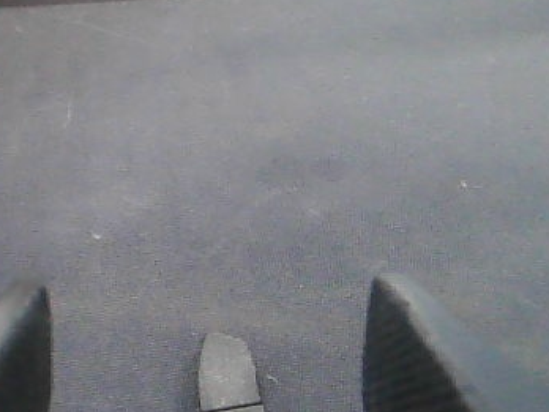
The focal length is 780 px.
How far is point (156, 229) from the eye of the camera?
54.8 centimetres

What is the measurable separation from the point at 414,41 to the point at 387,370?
72.1 cm

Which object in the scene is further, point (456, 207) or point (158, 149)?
point (158, 149)

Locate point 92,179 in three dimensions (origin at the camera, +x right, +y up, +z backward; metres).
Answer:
(-0.141, 0.020, -0.596)

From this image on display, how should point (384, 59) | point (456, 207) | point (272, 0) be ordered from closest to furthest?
1. point (456, 207)
2. point (384, 59)
3. point (272, 0)

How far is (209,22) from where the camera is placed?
83.1 cm

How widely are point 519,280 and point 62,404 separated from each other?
291 mm

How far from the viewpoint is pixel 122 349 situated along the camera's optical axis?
18.17 inches

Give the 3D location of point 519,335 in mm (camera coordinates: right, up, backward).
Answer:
(142, -74, -481)

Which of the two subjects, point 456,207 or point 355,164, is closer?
point 456,207

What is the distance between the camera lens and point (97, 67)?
74.5 centimetres

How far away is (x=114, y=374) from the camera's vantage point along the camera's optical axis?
447 mm

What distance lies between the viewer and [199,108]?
26.96 inches

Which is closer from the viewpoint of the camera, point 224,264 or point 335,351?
point 335,351

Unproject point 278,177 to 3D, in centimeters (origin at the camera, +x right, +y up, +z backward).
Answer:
(0.3, 2.2, -60.1)

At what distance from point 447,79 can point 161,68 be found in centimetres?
26.9

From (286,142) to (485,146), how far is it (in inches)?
6.26

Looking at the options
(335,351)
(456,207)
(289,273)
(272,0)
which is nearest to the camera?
(335,351)

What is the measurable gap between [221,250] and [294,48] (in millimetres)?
318

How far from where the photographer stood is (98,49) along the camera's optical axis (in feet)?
2.540

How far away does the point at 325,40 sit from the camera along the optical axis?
31.51 inches

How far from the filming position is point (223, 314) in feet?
1.597

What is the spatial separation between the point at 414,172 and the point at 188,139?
18.3 centimetres
